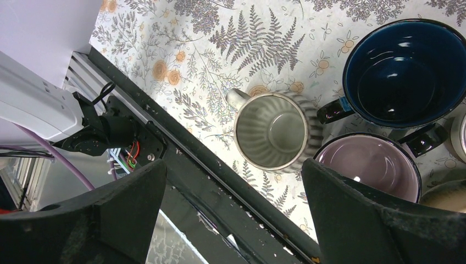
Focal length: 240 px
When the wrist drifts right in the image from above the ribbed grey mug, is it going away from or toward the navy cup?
toward

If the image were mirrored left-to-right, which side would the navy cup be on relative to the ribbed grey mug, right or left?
left

